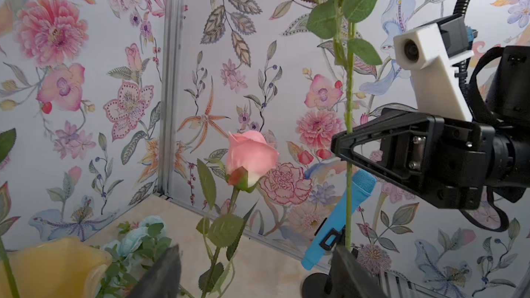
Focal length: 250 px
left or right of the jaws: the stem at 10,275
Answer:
left
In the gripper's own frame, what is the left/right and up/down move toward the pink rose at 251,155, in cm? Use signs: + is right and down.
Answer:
(-0.5, 5.3)
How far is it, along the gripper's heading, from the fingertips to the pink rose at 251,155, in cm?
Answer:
14.6
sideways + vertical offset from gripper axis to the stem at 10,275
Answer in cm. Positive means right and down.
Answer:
(-31.5, 22.0)
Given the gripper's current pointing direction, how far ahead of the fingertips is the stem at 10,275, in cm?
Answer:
13.7
